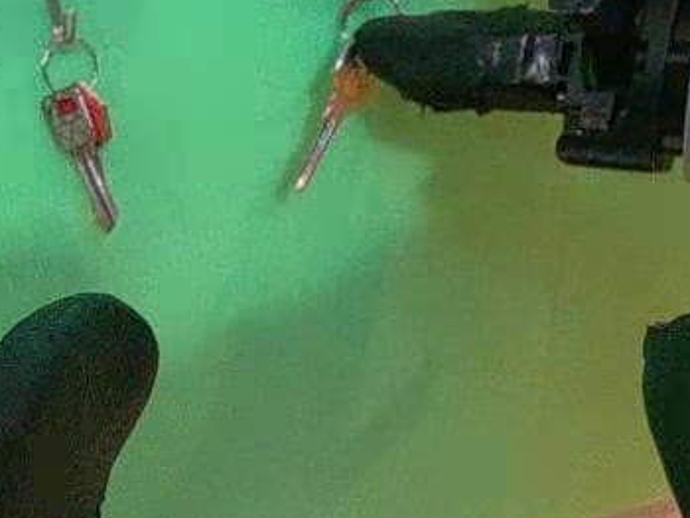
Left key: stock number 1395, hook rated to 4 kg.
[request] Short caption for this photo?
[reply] Two hanging keys and dark gripper fingers
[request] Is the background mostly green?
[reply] Yes, mostly green
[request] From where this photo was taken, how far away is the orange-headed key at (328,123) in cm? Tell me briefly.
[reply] About 29.4 centimetres.
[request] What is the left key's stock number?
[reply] 1395
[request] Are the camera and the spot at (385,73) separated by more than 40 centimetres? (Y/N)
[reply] N
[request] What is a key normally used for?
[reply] Opening locks
